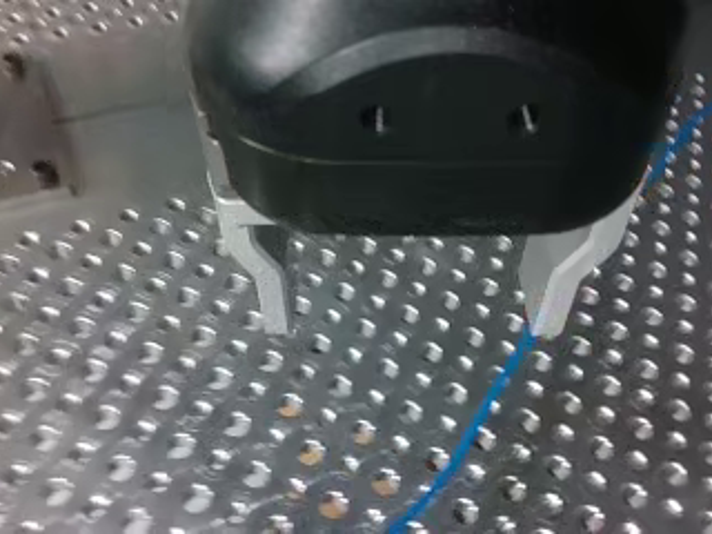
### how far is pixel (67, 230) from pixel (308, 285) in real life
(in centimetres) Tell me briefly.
About 10.3 centimeters, straight-line.

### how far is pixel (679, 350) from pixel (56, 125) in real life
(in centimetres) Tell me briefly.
About 29.8 centimeters, straight-line.

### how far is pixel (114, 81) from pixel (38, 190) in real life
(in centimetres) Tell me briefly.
About 8.4 centimeters, straight-line.

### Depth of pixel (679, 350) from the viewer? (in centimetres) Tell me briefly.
Close to 28.4 centimeters.

